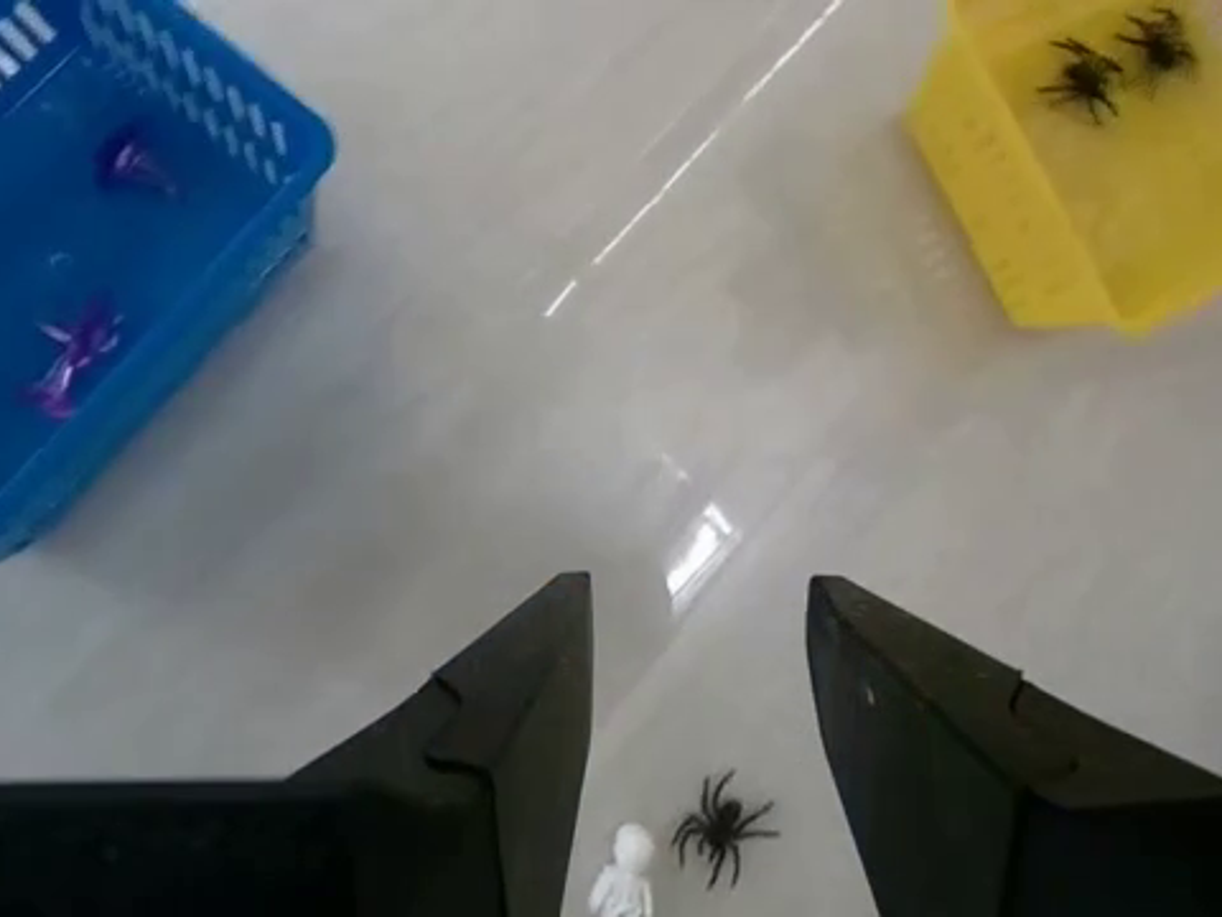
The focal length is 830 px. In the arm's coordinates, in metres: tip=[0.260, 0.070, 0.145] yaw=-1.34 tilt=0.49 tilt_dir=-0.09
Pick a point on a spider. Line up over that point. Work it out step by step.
Spider: pixel (716, 824)
Going straight down, the gripper lands at: (582, 584)
Offset right in the image ≈ 0.042 m
Offset up in the image ≈ -0.075 m
Image right, in the arm's axes = (cos(yaw), sin(yaw)) = (cos(-1.34), sin(-1.34)) = (0.229, -0.973)
Image up, in the arm's axes = (-sin(yaw), cos(yaw)) = (0.973, 0.229)
Move = offset right × image right + offset up × image up = 0.042 × (0.229, -0.973) + (-0.075) × (0.973, 0.229) = (-0.063, -0.058) m
New position = tip + move = (0.260, 0.070) + (-0.063, -0.058) = (0.197, 0.012) m
Length of the move = √((-0.063)² + (-0.058)²) = 0.086 m
Lined up already (within 0.02 m)? 0.086 ≥ 0.02, so no
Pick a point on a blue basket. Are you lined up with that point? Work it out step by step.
Blue basket: pixel (189, 154)
Going straight down, the gripper lands at: (582, 584)
Offset right in the image ≈ -0.119 m
Offset up in the image ≈ 0.127 m
Image right, in the arm's axes = (cos(yaw), sin(yaw)) = (cos(-1.34), sin(-1.34)) = (0.229, -0.973)
Image up, in the arm's axes = (-sin(yaw), cos(yaw)) = (0.973, 0.229)
Move = offset right × image right + offset up × image up = -0.119 × (0.229, -0.973) + 0.127 × (0.973, 0.229) = (0.096, 0.145) m
New position = tip + move = (0.260, 0.070) + (0.096, 0.145) = (0.356, 0.215) m
Length of the move = √(0.096² + 0.145²) = 0.174 m
Lined up (within 0.02 m)? 0.174 ≥ 0.02, so no
